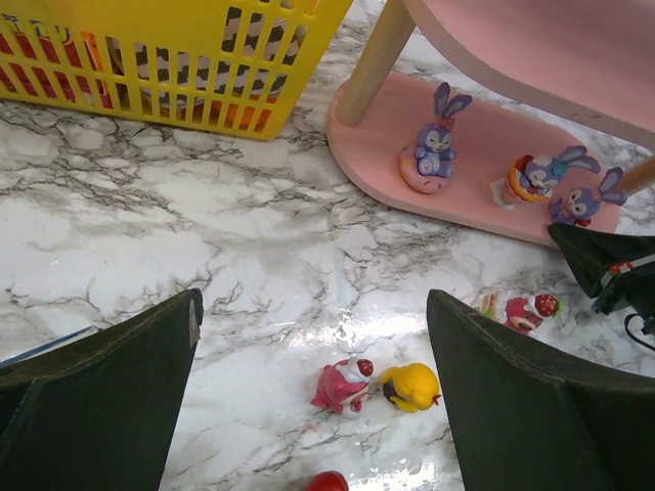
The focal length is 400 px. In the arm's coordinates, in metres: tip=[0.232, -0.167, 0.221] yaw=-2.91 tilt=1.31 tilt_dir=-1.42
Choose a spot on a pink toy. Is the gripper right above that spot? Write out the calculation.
Pink toy: pixel (342, 391)
Where the gripper would land: (243, 372)
Error right in the image: about 0.068 m
Error up in the image: about -0.016 m
Image right, in the arm's axes = (cos(yaw), sin(yaw)) = (cos(-2.91), sin(-2.91)) = (-0.973, -0.230)
Image up, in the arm's axes = (-sin(yaw), cos(yaw)) = (0.230, -0.973)
Move = error right * image right + error up * image up = 0.068 * (-0.973, -0.230) + (-0.016) * (0.230, -0.973) = (-0.070, 0.000) m
Goal = tip + move = (0.232, -0.167) + (-0.070, 0.000) = (0.162, -0.167) m
Length of the move = sqrt((-0.070)^2 + 0.000^2) = 0.070 m
Lined up (within 0.02 m)? 0.070 >= 0.02, so no
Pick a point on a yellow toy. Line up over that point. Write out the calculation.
Yellow toy: pixel (410, 388)
Where the gripper would land: (243, 372)
Error right in the image: about 0.127 m
Error up in the image: about -0.012 m
Image right, in the arm's axes = (cos(yaw), sin(yaw)) = (cos(-2.91), sin(-2.91)) = (-0.973, -0.230)
Image up, in the arm's axes = (-sin(yaw), cos(yaw)) = (0.230, -0.973)
Move = error right * image right + error up * image up = 0.127 * (-0.973, -0.230) + (-0.012) * (0.230, -0.973) = (-0.126, -0.018) m
Goal = tip + move = (0.232, -0.167) + (-0.126, -0.018) = (0.106, -0.185) m
Length of the move = sqrt((-0.126)^2 + (-0.018)^2) = 0.127 m
Lined up before the move (within 0.02 m)? 0.127 >= 0.02, so no
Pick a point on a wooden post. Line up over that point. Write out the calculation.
Wooden post: pixel (394, 28)
Where the gripper would land: (243, 372)
Error right in the image: about 0.077 m
Error up in the image: about 0.246 m
Image right, in the arm's axes = (cos(yaw), sin(yaw)) = (cos(-2.91), sin(-2.91)) = (-0.973, -0.230)
Image up, in the arm's axes = (-sin(yaw), cos(yaw)) = (0.230, -0.973)
Move = error right * image right + error up * image up = 0.077 * (-0.973, -0.230) + 0.246 * (0.230, -0.973) = (-0.018, -0.257) m
Goal = tip + move = (0.232, -0.167) + (-0.018, -0.257) = (0.214, -0.424) m
Length of the move = sqrt((-0.018)^2 + (-0.257)^2) = 0.258 m
Lined up before the move (within 0.02 m)? 0.258 >= 0.02, so no
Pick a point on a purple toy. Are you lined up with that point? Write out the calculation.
Purple toy: pixel (583, 199)
Where the gripper would land: (243, 372)
Error right in the image: about 0.338 m
Error up in the image: about 0.184 m
Image right, in the arm's axes = (cos(yaw), sin(yaw)) = (cos(-2.91), sin(-2.91)) = (-0.973, -0.230)
Image up, in the arm's axes = (-sin(yaw), cos(yaw)) = (0.230, -0.973)
Move = error right * image right + error up * image up = 0.338 * (-0.973, -0.230) + 0.184 * (0.230, -0.973) = (-0.287, -0.257) m
Goal = tip + move = (0.232, -0.167) + (-0.287, -0.257) = (-0.055, -0.424) m
Length of the move = sqrt((-0.287)^2 + (-0.257)^2) = 0.385 m
Lined up (within 0.02 m)? 0.385 >= 0.02, so no
